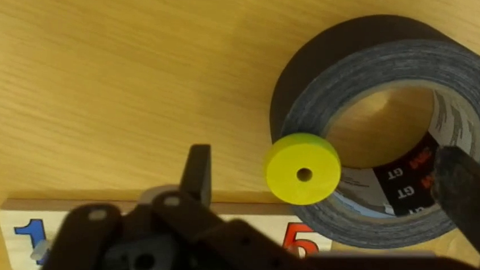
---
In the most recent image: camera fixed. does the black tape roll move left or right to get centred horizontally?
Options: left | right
left
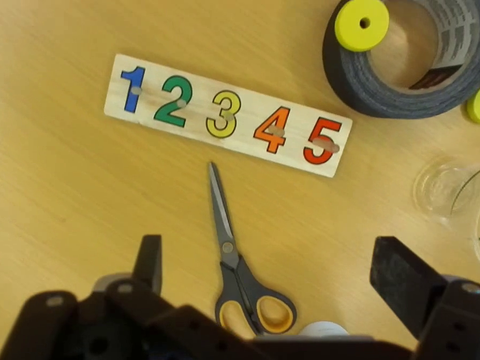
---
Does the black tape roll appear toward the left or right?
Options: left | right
right
